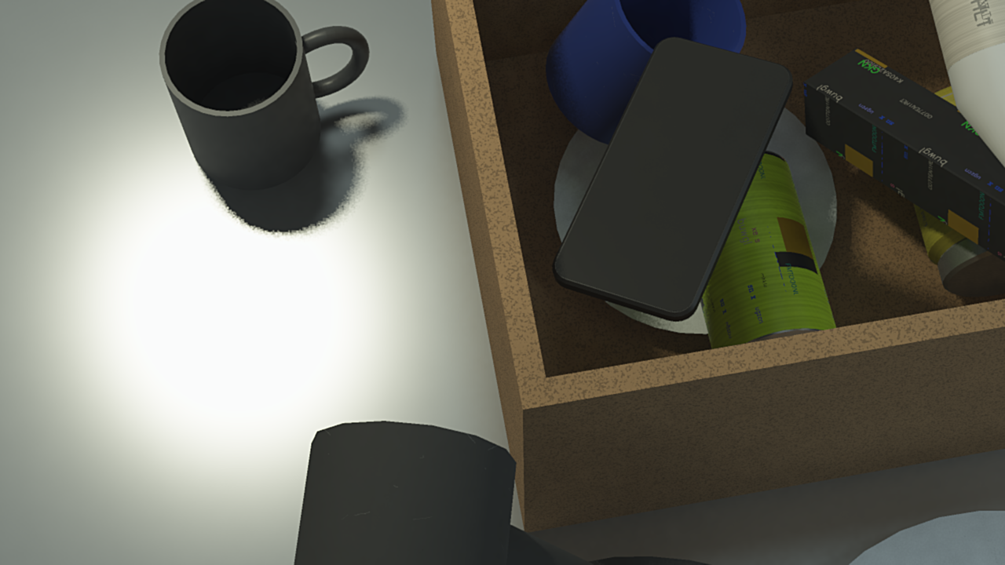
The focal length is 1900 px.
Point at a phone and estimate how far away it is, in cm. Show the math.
Pixel: (673, 179)
Opposite edges: (607, 147), (741, 205)
Size in pixels = √((741 − 607)² + (205 − 147)²) = 146 px
Actual size ≈ 7.4 cm
Distance from the camera = focal length × actual size / size in pixels = 1900 × 7.4 / 146 = 96.3 cm
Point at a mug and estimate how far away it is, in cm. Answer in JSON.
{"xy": [243, 74], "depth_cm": 113.7}
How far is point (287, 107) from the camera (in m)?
1.045
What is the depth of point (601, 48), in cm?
99.0
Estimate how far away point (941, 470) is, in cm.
104.5
